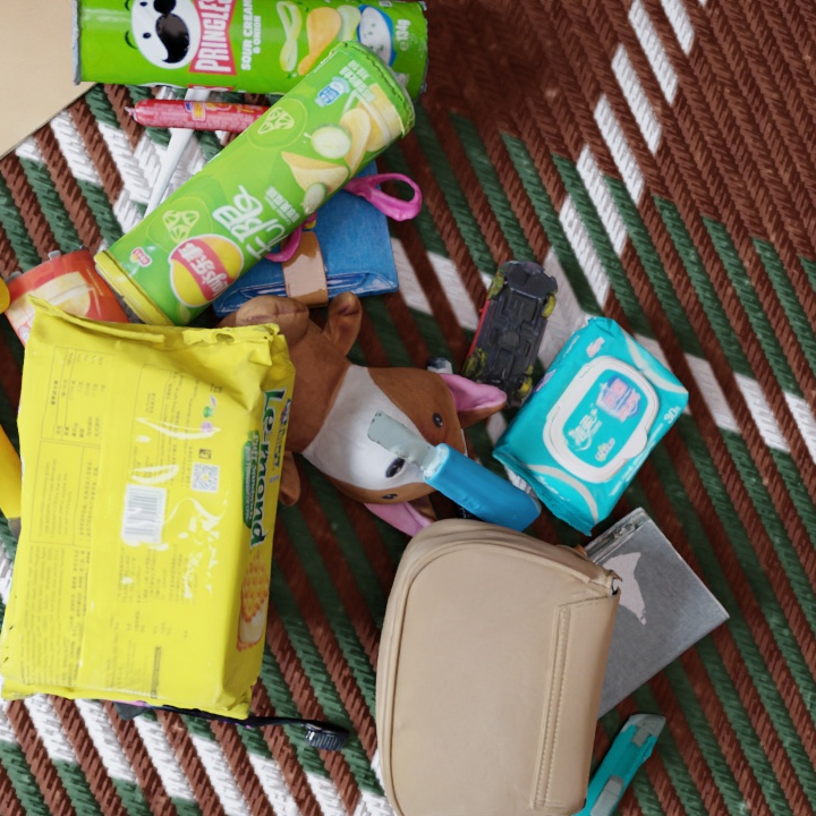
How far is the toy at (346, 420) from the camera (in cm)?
67.8
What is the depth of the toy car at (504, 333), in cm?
74.2
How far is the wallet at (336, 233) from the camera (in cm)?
72.3
